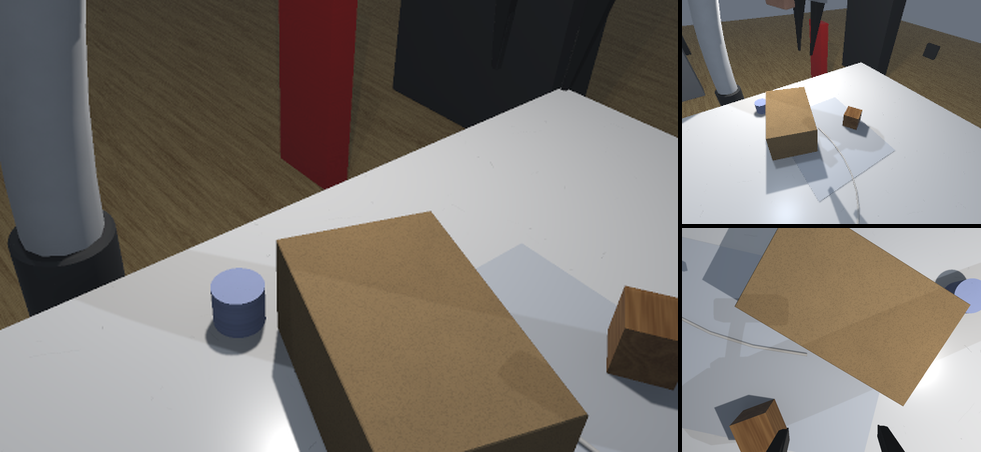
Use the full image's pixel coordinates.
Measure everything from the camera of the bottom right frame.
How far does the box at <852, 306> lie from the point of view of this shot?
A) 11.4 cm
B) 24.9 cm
B)

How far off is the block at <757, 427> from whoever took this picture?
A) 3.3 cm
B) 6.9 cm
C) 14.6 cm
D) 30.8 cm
D)

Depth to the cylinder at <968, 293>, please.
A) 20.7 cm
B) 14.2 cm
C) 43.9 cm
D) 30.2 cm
D)

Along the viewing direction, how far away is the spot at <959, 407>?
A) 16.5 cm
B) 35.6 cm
B)

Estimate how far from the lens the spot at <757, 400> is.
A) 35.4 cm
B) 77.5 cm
A)

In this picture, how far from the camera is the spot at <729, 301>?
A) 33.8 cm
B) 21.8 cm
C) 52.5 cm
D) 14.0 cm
A)

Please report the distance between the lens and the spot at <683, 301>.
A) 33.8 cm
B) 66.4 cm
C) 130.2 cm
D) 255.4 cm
A)

